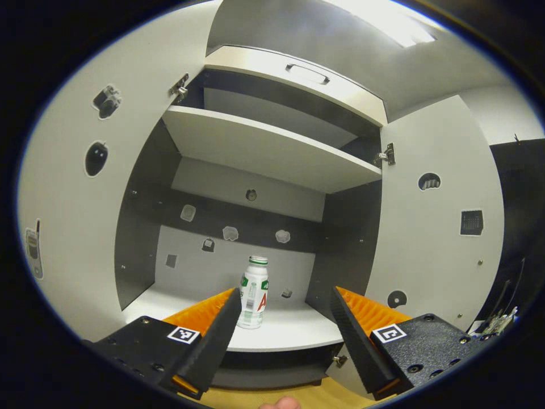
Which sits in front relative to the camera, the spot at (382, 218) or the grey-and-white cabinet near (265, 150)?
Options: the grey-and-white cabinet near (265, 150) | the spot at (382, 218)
the spot at (382, 218)
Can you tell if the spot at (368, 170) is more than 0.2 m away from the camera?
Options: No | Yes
Yes
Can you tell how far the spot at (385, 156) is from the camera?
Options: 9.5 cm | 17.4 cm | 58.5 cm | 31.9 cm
31.9 cm
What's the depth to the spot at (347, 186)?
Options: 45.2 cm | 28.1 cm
45.2 cm
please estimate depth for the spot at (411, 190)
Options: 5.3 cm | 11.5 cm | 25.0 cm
25.0 cm
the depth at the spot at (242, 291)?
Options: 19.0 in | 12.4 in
12.4 in
